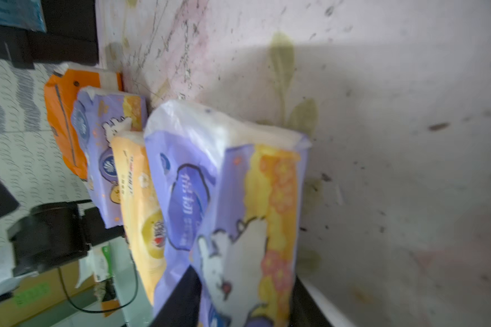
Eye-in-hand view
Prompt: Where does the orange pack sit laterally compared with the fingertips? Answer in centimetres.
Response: left by 20.4

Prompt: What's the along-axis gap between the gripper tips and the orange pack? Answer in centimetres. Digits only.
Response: 18.6

